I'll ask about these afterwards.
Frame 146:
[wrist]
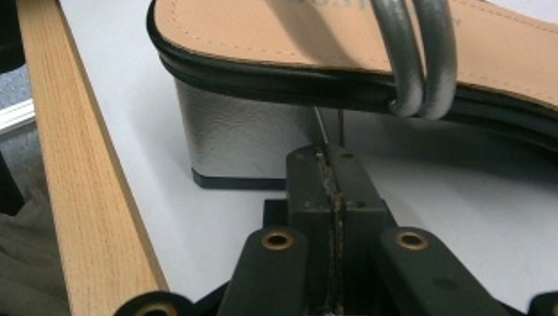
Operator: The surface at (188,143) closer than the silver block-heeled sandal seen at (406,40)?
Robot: no
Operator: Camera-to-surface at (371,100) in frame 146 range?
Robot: 90 millimeters
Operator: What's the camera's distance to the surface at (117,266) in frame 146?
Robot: 116 millimeters
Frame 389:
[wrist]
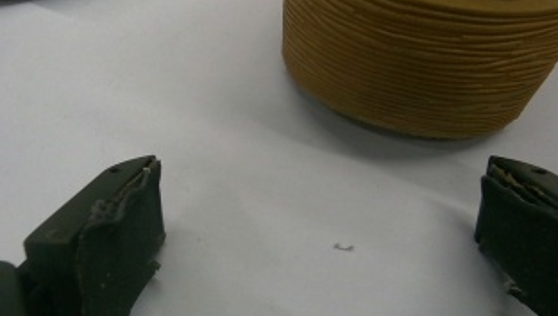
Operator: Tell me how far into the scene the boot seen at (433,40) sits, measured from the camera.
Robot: 88 millimeters
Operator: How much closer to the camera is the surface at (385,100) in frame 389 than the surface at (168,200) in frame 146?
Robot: 23 millimeters
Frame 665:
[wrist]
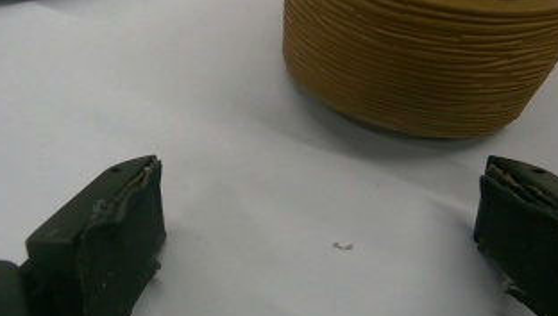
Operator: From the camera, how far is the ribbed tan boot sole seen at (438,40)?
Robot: 88 millimeters
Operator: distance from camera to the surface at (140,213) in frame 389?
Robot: 77 millimeters
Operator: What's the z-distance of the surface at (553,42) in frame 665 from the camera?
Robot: 92 millimeters
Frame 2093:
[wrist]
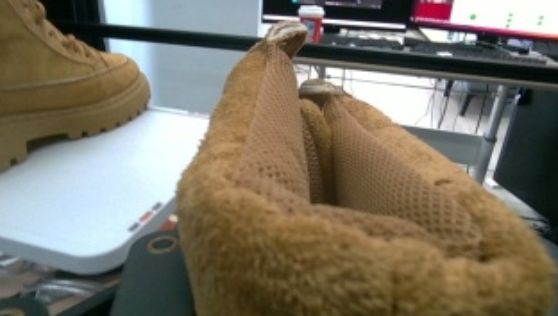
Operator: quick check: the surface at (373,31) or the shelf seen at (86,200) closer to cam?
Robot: the shelf seen at (86,200)
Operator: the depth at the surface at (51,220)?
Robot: 253 millimeters
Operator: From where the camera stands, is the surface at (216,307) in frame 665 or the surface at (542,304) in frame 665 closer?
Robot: the surface at (542,304) in frame 665
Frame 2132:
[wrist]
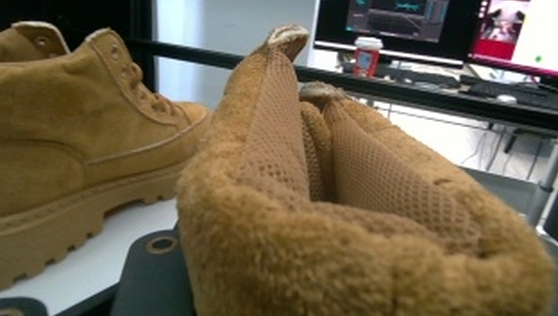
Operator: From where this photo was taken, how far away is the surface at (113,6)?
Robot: 1332 millimeters
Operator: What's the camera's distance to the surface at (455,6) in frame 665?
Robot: 84 millimeters
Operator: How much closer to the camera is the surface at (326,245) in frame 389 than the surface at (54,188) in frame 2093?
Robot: 192 millimeters
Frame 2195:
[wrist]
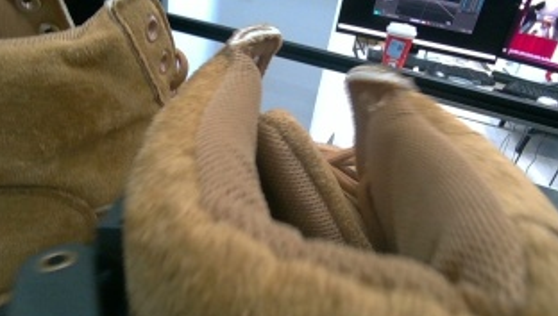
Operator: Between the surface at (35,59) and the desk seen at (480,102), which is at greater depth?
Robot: the desk seen at (480,102)
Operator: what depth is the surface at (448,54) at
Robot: 1432 millimeters
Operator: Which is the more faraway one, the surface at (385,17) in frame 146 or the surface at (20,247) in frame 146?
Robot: the surface at (20,247) in frame 146
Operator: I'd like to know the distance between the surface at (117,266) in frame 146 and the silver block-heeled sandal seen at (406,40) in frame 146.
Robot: 101 millimeters
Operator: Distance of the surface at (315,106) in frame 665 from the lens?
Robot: 130 millimeters
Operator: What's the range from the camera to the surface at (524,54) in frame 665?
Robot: 91 millimeters
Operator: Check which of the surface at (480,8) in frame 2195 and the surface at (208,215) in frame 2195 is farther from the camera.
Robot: the surface at (480,8) in frame 2195
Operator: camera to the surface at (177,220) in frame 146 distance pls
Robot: 122 millimeters
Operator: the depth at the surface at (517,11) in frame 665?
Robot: 84 millimeters
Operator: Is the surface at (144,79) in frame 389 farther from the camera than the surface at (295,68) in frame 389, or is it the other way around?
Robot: the surface at (144,79) in frame 389
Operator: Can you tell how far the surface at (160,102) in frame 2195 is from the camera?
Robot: 162 millimeters
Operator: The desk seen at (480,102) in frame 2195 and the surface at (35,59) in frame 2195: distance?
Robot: 910 millimeters
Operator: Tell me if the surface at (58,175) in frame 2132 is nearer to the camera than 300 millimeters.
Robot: yes
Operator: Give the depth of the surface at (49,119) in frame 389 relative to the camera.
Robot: 129 millimeters
